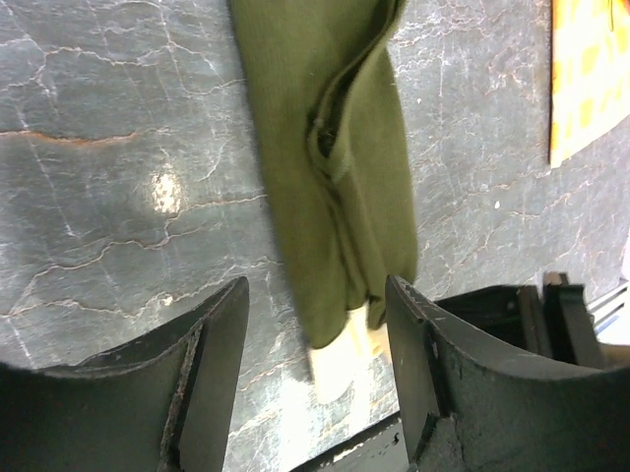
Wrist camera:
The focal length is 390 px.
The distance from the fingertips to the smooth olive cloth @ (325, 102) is 9 cm.
